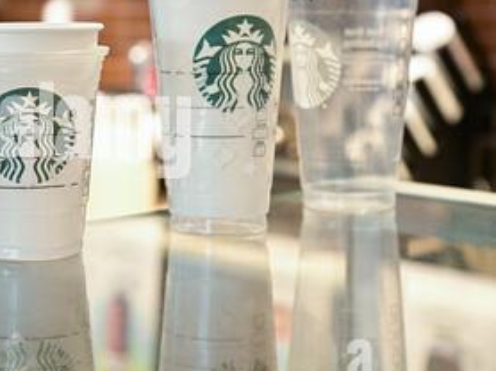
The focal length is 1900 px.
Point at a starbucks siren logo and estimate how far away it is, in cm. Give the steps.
Position in the image: (236, 63)
Edge pixels: (227, 111), (247, 15)
Size in pixels = √((247 − 227)² + (111 − 15)²) = 98 px
True size ≈ 5.9 cm
Distance = focal length × true size ÷ size in pixels = 1900 × 5.9 ÷ 98 = 114.4 cm
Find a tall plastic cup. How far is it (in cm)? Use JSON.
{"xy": [218, 84], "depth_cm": 114.8}
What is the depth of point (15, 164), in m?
1.091
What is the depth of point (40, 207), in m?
1.099
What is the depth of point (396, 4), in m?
1.244
